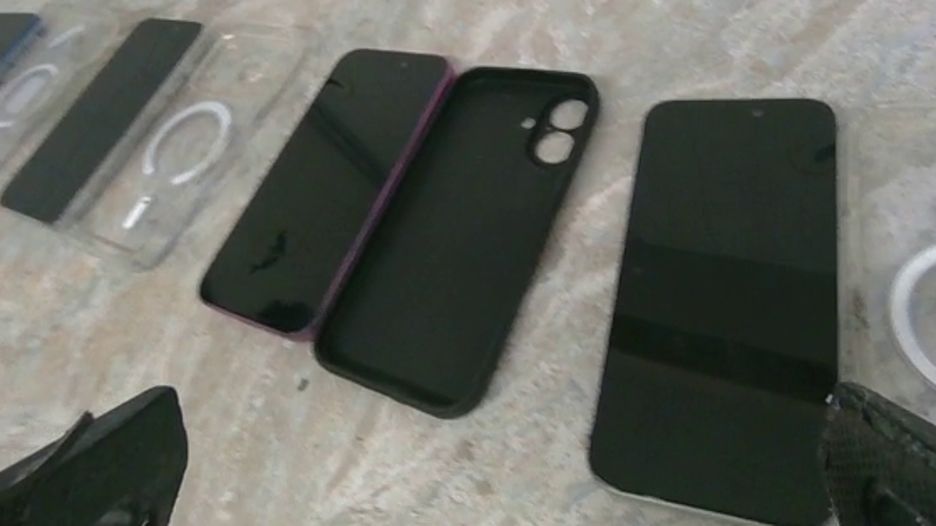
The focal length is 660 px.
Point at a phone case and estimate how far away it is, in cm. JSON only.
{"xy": [419, 324], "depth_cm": 24.7}
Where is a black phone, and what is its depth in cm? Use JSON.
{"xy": [118, 96], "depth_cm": 39.1}
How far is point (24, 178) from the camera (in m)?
0.376
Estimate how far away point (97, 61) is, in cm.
43.8
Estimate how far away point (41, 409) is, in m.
0.285
